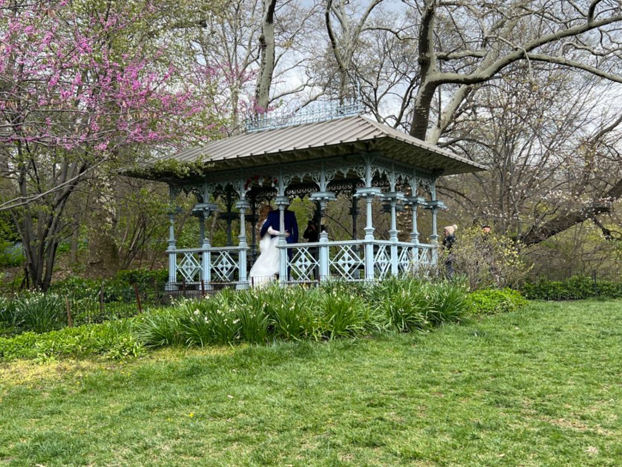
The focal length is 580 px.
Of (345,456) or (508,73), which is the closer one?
(345,456)

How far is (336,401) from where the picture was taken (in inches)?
220

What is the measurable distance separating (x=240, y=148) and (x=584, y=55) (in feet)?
41.6

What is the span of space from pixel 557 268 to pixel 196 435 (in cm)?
1734

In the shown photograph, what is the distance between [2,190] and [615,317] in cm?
1476

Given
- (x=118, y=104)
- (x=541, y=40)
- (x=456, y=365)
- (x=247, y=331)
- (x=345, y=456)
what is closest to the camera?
(x=345, y=456)

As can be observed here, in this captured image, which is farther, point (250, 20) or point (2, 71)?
point (250, 20)

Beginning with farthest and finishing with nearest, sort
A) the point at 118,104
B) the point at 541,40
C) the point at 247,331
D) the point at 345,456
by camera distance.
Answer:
the point at 541,40, the point at 118,104, the point at 247,331, the point at 345,456

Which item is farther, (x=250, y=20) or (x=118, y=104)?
(x=250, y=20)

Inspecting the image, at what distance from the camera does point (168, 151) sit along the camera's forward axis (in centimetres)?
1527

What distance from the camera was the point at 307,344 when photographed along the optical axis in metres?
7.91

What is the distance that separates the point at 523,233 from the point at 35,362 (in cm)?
1515

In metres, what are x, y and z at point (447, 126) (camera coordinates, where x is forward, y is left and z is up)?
(20.05, -4.66, 3.66)

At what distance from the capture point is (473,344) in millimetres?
8254

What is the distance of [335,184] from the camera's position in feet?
52.6

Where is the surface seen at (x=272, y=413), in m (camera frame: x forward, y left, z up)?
(5.30, 0.35, -1.64)

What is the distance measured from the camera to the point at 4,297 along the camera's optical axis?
12405 millimetres

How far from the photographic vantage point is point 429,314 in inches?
386

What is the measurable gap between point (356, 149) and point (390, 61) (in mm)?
13807

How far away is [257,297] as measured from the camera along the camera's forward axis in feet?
29.5

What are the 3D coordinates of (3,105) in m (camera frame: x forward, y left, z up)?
(9.12, 4.82, 2.00)

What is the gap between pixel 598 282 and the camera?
16.3m

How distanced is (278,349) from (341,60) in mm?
17156
